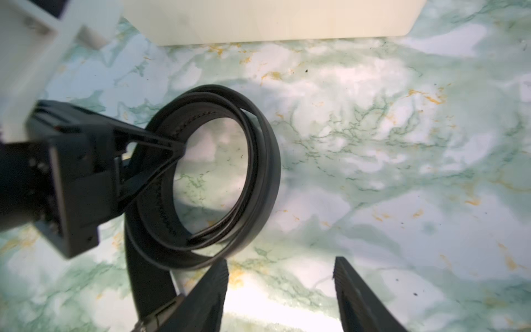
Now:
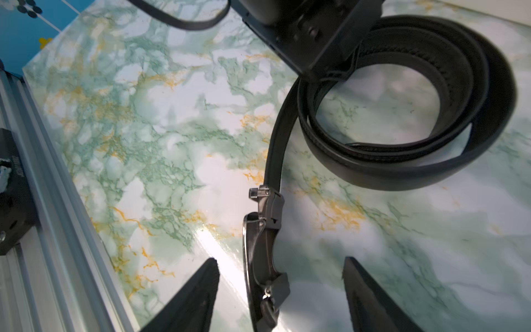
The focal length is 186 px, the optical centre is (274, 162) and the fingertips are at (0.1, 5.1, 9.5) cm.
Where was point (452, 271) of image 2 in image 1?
[313, 275]
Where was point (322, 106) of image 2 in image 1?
[175, 190]
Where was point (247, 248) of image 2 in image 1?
out of view
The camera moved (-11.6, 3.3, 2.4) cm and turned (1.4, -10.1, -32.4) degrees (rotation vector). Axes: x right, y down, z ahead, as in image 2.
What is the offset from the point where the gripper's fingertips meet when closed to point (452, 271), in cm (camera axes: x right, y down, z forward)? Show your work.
In image 1: (313, 275)
Lens distortion: small
Without the rotation = (313, 275) rotated by (-1.4, 10.1, 32.4) degrees = (276, 296)
Shift in x = 276 - 452 = -176 px
Pixels from centre = 276 - 274 = 2 px
Depth = (focal length * move right - pixels from centre * move ahead) / shift = (186 * (-11.6) - 2 * 2.4) / (-176) = (-2157.6 - 4.8) / (-176) = -2162.4 / (-176) = 12.3 cm
Right of the camera ~ 11.8 cm
Down from the camera ~ 6.8 cm
Offset = (right, down, depth) - fingertips = (11.8, 6.8, 12.3) - (0.1, 5.1, 9.5) = (11.7, 1.7, 2.8) cm
Between the fingers? no
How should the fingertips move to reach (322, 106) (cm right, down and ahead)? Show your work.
In image 1: (175, 190)
Lens distortion: small
Without the rotation = (175, 190) rotated by (-1.4, 10.1, 32.4) degrees = (212, 148)
Shift in x = 212 - 322 = -110 px
Pixels from centre = 212 - 274 = -62 px
Depth = (focal length * move right - pixels from centre * move ahead) / shift = (186 * (-11.6) - (-62) * 2.4) / (-110) = (-2157.6 - (-148.8)) / (-110) = -2008.8 / (-110) = 18.3 cm
Right of the camera ~ 4.6 cm
Down from the camera ~ -5.1 cm
Offset = (right, down, depth) - fingertips = (4.6, -5.1, 18.3) - (0.1, 5.1, 9.5) = (4.5, -10.2, 8.8) cm
Between the fingers? no
